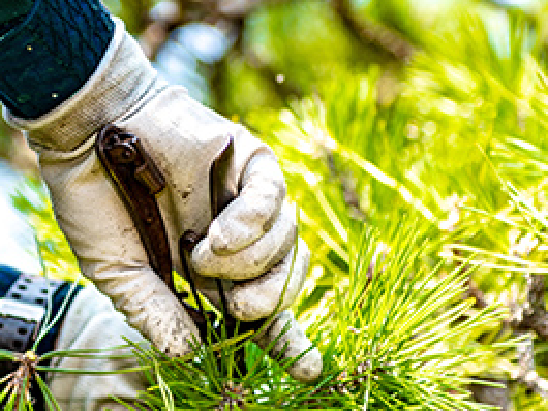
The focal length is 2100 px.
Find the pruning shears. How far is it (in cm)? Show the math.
Pixel: (149, 219)
Endpoints: (114, 124), (228, 335)
Span in the image = sqrt((228 - 114)**2 + (335 - 124)**2) = 240 px
True span ~ 12.3 cm
Depth = focal length * true span / span in the image = 2100 * 12.3 / 240 = 107.6 cm
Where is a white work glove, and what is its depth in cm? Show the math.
Pixel: (183, 205)
Endpoints: (75, 93), (319, 374)
Span in the image = sqrt((319 - 75)**2 + (374 - 93)**2) = 372 px
True span ~ 19.3 cm
Depth = focal length * true span / span in the image = 2100 * 19.3 / 372 = 109.0 cm
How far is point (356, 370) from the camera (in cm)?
107.4
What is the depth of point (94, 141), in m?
1.089
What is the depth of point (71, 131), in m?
1.090
